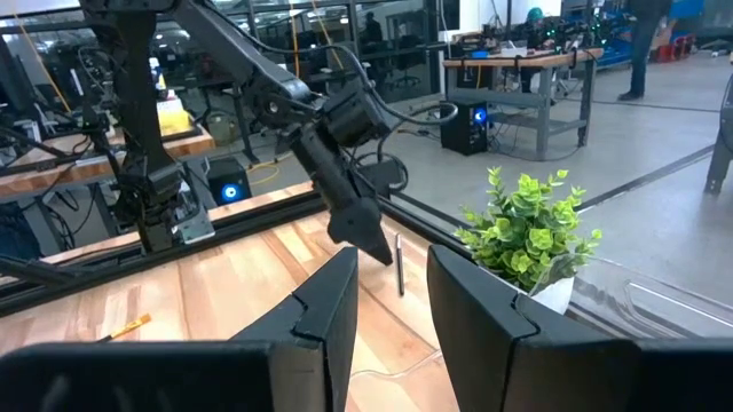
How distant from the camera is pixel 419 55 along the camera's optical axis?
5290mm

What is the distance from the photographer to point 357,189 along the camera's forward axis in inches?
18.73

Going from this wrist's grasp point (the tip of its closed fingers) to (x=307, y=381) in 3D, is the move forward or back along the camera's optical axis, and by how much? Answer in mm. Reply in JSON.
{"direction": "back", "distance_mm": 59}

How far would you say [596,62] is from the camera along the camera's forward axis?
3.12 meters

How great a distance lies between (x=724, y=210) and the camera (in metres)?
2.15

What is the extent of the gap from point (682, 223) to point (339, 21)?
4.18 metres

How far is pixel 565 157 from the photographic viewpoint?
10.344ft

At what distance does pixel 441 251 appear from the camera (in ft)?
0.33

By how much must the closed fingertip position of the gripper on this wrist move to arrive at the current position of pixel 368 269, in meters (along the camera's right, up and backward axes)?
(-0.006, -0.076, -0.420)

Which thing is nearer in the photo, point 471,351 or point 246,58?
point 471,351

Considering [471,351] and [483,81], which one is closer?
[471,351]

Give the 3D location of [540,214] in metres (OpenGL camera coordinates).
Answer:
(0.153, -0.010, -0.323)

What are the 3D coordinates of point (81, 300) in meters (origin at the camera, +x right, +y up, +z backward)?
(-0.413, -0.142, -0.538)

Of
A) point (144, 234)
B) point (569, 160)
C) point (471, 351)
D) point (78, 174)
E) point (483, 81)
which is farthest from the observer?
point (483, 81)

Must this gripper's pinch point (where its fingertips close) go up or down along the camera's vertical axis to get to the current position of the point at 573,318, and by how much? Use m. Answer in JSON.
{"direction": "down", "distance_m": 0.099}

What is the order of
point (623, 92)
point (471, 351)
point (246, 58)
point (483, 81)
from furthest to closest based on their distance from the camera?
1. point (623, 92)
2. point (483, 81)
3. point (246, 58)
4. point (471, 351)

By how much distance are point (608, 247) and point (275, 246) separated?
1.97 m

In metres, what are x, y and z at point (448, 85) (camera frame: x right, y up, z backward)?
(0.856, 1.207, -3.809)

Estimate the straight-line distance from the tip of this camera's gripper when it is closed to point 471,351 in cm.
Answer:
3.8

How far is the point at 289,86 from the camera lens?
44.8 centimetres

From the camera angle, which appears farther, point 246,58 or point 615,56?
point 615,56

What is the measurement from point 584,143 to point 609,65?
2.78m

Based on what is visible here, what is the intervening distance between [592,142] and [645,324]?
3689 mm

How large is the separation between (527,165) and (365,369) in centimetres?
309.1

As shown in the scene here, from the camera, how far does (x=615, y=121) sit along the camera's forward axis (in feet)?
12.86

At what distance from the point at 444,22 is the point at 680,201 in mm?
2712

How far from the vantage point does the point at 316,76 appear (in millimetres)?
4507
